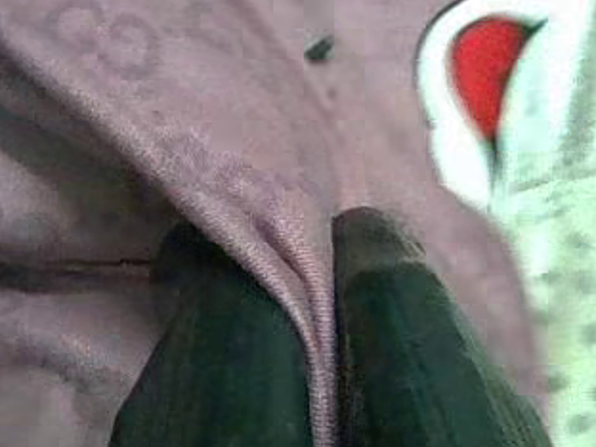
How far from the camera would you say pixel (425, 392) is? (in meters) approx. 0.061 m
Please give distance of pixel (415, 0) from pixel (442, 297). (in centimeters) approx. 18.7 cm
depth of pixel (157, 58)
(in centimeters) approx. 9.3 cm
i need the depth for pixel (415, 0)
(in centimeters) approx. 24.1 cm
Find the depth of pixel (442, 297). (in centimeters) approx. 7.2 cm
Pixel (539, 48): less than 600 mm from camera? yes
